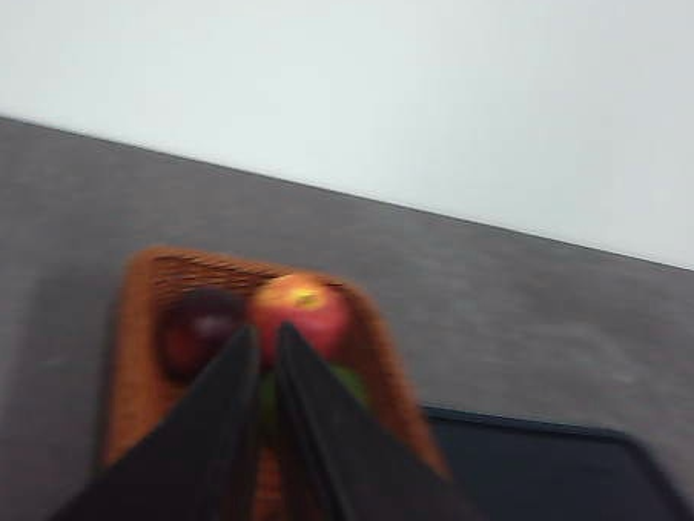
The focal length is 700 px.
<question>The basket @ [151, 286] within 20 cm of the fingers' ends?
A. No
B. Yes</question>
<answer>A</answer>
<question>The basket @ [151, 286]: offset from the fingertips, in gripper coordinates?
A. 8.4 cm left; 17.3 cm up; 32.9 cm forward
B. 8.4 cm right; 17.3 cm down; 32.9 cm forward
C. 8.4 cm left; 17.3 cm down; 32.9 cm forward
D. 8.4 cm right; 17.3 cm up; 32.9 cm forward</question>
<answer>C</answer>
